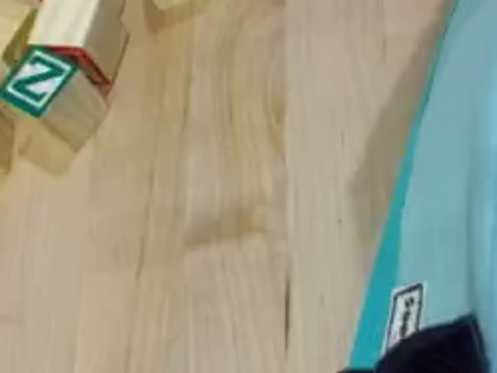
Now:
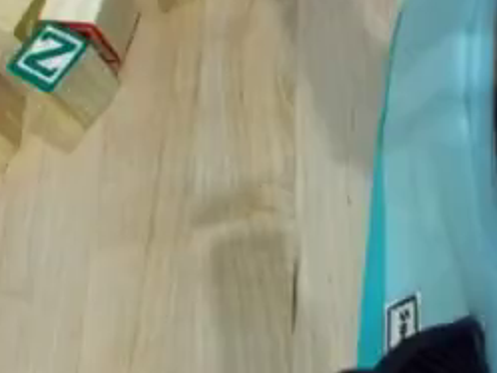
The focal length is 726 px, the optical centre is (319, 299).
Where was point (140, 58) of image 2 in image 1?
[129, 80]
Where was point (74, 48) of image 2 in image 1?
[63, 73]
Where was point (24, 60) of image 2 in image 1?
[13, 85]
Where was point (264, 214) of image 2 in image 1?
[256, 235]
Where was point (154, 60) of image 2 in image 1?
[143, 82]
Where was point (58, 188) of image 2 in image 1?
[49, 212]
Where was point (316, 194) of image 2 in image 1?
[307, 214]
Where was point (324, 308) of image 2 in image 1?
[317, 329]
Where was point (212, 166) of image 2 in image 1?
[203, 188]
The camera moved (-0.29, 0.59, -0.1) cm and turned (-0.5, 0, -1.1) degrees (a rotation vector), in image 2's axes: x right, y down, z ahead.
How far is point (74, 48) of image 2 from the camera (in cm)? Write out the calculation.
Match in image 1: (63, 73)
Lens distortion: small
With the camera's turn undone = (63, 73) rotated by (0.5, 0, 1.1) degrees = (67, 61)
Shift in y = 61 - 48 = 13 px
Pixels from centre = 61 - 299 = -238 px
Depth = (focal length * move down - pixels from centre * move ahead) / shift = (726 * 0.59 - (-238) * (-0.1)) / 13 = (428.34 - 23.8) / 13 = 404.54 / 13 = 31.1 cm
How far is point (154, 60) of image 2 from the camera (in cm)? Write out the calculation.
Match in image 1: (143, 82)
Lens distortion: small
With the camera's turn undone = (143, 82) rotated by (0.5, 0, 1.1) degrees = (147, 72)
Shift in y = 72 - 60 = 12 px
Pixels from centre = 72 - 299 = -227 px
Depth = (focal length * move down - pixels from centre * move ahead) / shift = (726 * 0.59 - (-227) * (-0.1)) / 12 = (428.34 - 22.7) / 12 = 405.64 / 12 = 33.8 cm
